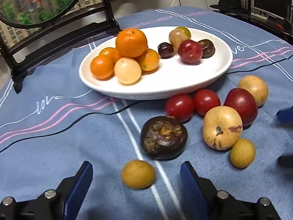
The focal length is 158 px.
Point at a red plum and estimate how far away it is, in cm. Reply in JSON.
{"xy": [190, 51], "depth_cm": 21.0}
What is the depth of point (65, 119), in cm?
20.5
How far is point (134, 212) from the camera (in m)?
0.11
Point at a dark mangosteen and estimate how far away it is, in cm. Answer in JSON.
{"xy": [163, 137], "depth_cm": 13.8}
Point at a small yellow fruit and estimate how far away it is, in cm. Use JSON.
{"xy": [138, 174], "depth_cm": 12.3}
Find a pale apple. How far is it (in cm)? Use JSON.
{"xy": [222, 127], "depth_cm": 12.2}
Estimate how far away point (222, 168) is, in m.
0.12
